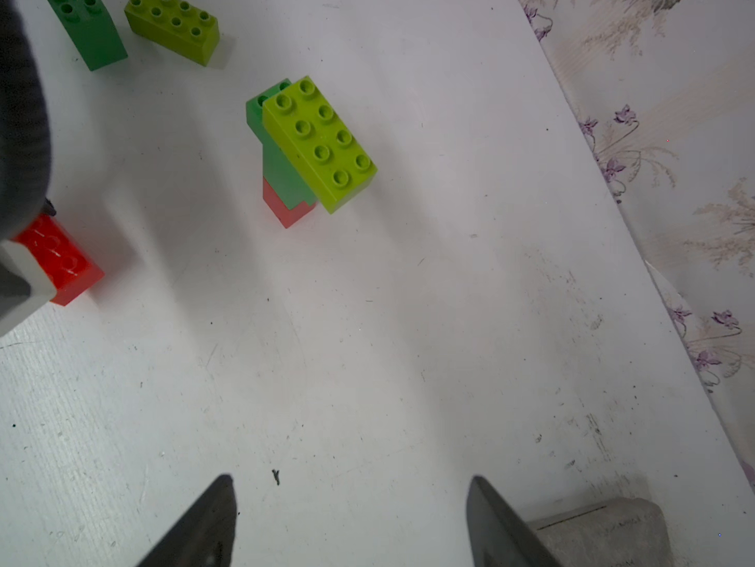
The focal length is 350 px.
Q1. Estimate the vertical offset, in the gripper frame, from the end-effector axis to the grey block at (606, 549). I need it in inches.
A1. Down: 8 in.

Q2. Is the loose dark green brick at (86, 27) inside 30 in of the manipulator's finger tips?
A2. Yes.

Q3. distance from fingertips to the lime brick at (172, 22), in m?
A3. About 0.35 m.

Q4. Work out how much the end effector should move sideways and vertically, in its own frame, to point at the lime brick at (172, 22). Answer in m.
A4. Left: 0.14 m / up: 0.15 m.

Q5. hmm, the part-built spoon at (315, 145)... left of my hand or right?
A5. Left.

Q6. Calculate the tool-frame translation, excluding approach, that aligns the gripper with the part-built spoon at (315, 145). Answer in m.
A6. Left: 0.02 m / up: 0.07 m.

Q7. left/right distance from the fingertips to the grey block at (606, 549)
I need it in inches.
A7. Right: 8 in.

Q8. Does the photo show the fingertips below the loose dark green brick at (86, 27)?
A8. Yes.

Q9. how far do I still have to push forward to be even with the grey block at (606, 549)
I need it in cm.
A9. About 11 cm.

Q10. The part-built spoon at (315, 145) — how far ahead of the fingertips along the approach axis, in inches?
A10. About 5 in.

